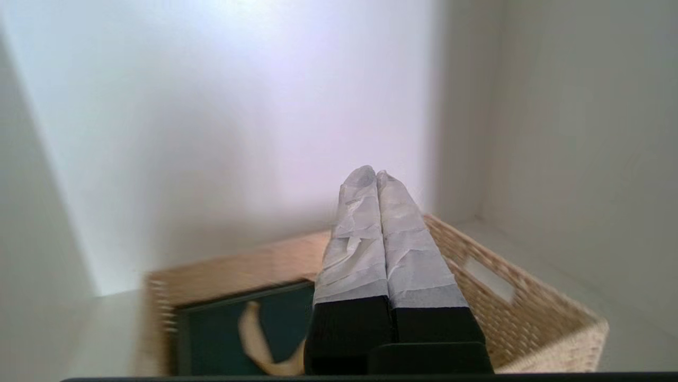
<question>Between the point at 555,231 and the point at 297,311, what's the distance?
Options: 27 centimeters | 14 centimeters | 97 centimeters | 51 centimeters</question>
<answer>51 centimeters</answer>
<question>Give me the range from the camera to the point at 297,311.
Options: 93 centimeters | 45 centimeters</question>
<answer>45 centimeters</answer>
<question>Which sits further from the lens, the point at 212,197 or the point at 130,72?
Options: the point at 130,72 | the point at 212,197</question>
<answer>the point at 212,197</answer>
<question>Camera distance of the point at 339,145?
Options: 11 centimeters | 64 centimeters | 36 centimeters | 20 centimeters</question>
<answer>64 centimeters</answer>
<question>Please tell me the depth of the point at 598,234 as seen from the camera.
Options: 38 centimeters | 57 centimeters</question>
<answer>57 centimeters</answer>
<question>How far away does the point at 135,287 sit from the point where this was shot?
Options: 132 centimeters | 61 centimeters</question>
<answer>61 centimeters</answer>
